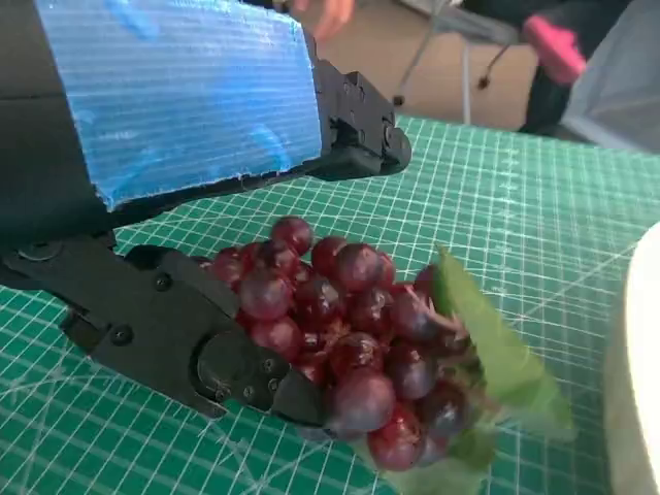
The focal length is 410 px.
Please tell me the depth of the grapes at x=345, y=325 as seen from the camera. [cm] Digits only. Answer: 14.3
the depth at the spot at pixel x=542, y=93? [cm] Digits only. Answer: 152.6
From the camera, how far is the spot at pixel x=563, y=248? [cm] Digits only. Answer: 23.0
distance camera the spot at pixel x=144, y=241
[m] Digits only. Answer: 0.229
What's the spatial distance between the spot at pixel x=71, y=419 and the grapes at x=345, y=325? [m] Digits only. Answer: 0.116
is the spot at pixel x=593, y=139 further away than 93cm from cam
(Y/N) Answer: Y
